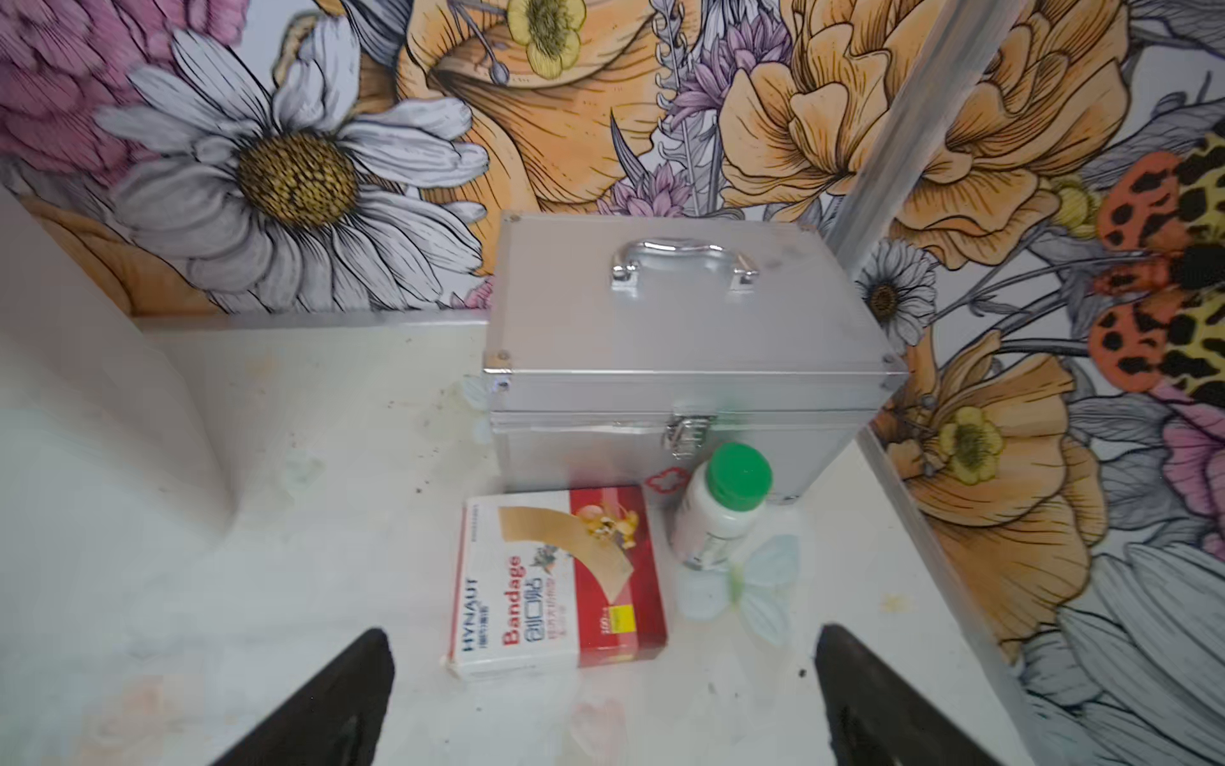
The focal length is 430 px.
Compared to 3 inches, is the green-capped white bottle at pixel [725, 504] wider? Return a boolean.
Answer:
false
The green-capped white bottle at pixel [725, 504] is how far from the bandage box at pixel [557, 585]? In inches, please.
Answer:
4.7
